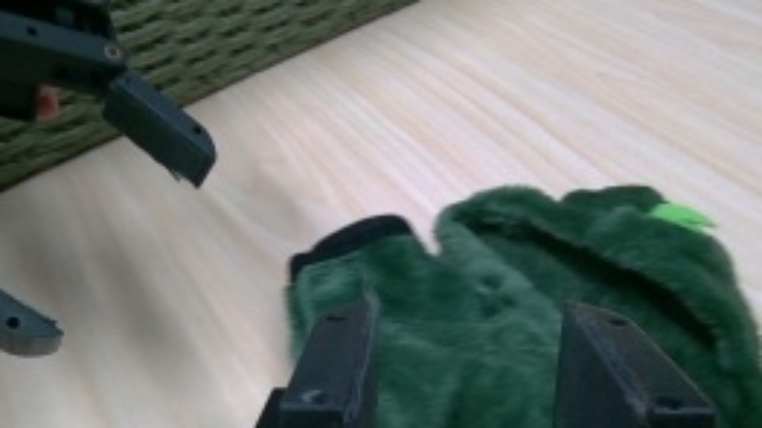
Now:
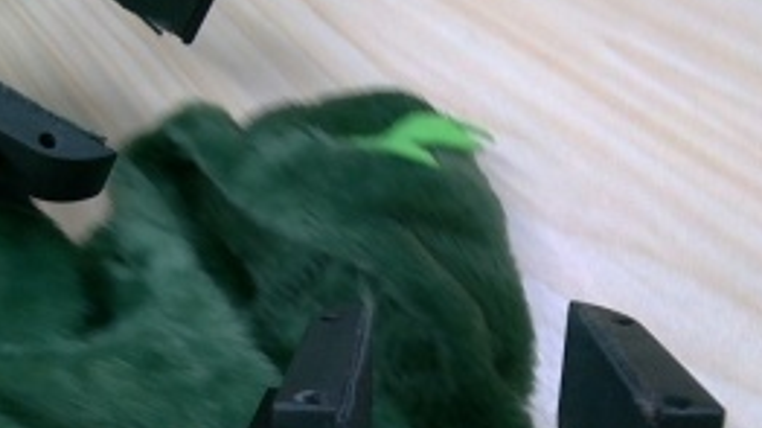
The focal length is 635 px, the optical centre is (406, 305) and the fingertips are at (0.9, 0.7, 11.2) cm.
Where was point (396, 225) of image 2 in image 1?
[692, 262]
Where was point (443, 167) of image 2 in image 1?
[703, 234]
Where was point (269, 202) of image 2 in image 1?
[613, 244]
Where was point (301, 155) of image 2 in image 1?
[624, 217]
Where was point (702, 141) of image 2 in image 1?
out of view
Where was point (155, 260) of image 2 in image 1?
[508, 282]
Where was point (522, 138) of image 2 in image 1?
[718, 226]
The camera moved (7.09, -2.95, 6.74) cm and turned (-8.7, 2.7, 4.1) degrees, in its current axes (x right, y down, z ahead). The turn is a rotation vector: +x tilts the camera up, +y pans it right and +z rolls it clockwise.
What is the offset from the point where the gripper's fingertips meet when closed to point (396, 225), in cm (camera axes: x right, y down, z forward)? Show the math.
Match in image 1: (692, 262)
Lens distortion: small
Without the rotation = (692, 262) rotated by (8.7, -2.7, -4.1) degrees = (656, 146)
Shift in x = 656 - 396 = 260 px
Pixels from centre = 656 - 406 = 250 px
Depth = (focal length · move right - pixels from centre · move ahead) / shift = (635 · 7.09 - 250 · 6.74) / 260 = (4502.15 - 1685) / 260 = 2817.15 / 260 = 10.8 cm
Right of the camera = (x - centre x) · depth / focal length = (396 - 406) · 10.8 / 635 = -0.2 cm
Down from the camera = (y - centre y) · depth / focal length = (225 - 305) · 10.8 / 635 = -1.4 cm
From the fingertips = (right, down, depth) - fingertips = (-0.2, -1.4, 10.8) - (0.9, 0.7, 11.2) = (-1.1, -2.1, -0.4) cm
Is that point where the fingertips would close? no
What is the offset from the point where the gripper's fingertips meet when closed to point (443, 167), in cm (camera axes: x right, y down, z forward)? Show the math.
Match in image 1: (703, 234)
Lens distortion: small
Without the rotation = (703, 234) rotated by (8.7, -2.7, -4.1) degrees = (667, 116)
Shift in x = 667 - 443 = 224 px
Pixels from centre = 667 - 406 = 261 px
Depth = (focal length · move right - pixels from centre · move ahead) / shift = (635 · 7.09 - 261 · 6.74) / 224 = (4502.15 - 1759.14) / 224 = 2743.01 / 224 = 12.2 cm
Right of the camera = (x - centre x) · depth / focal length = (443 - 406) · 12.2 / 635 = 0.7 cm
Down from the camera = (y - centre y) · depth / focal length = (167 - 305) · 12.2 / 635 = -2.7 cm
From the fingertips = (right, down, depth) - fingertips = (0.7, -2.7, 12.2) - (0.9, 0.7, 11.2) = (-0.2, -3.4, 1.0) cm
Is that point where the fingertips would close? no
